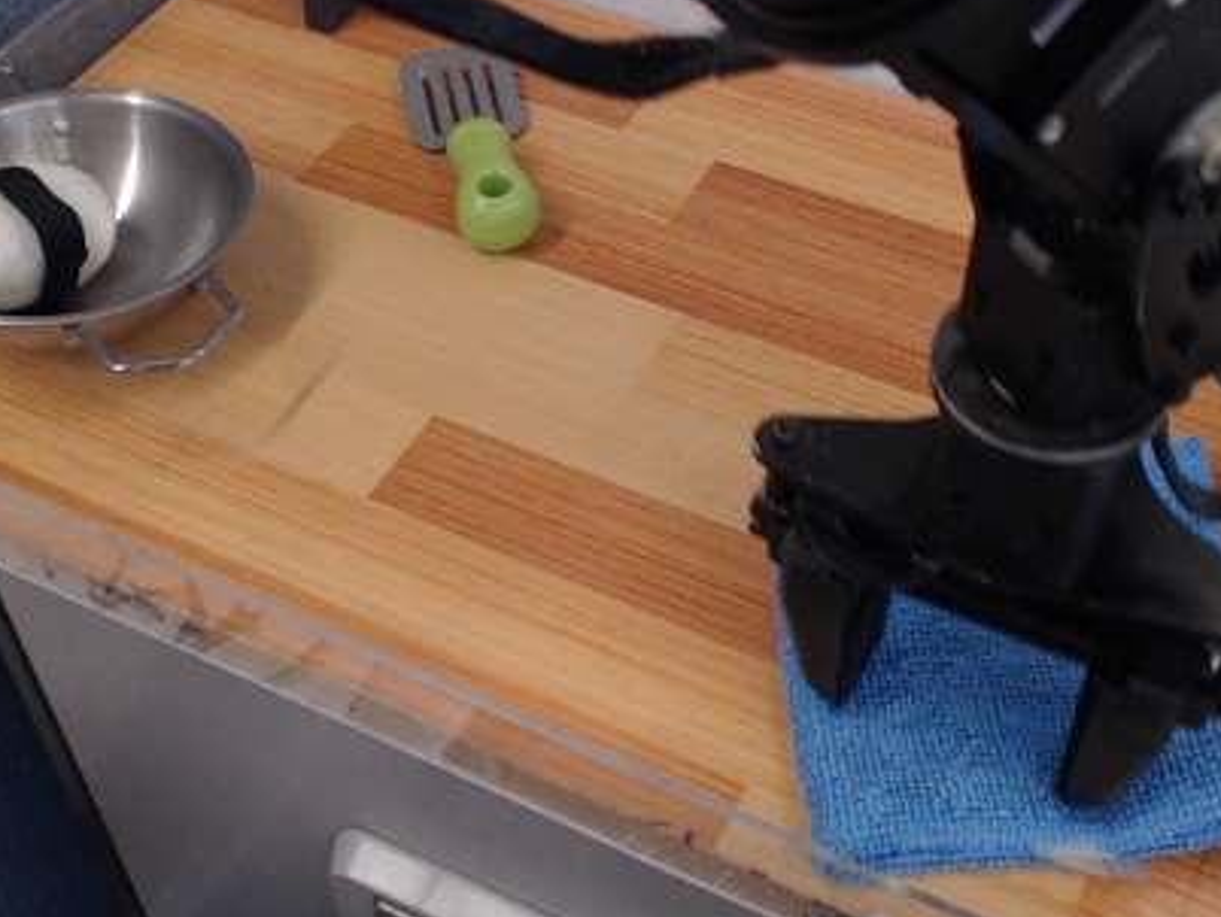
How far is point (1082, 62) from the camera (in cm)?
22.8
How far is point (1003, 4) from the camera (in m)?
0.220
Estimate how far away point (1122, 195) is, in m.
0.252
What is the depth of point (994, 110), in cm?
23.9
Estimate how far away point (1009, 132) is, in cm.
22.8
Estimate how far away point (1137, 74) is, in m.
0.234
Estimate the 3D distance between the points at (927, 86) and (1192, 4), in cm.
3.6
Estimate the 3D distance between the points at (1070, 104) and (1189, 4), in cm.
1.9
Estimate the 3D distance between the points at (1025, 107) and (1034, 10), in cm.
1.3
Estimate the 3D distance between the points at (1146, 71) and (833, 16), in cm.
5.8
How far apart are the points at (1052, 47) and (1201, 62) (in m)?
0.023
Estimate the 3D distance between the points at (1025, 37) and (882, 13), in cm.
3.9
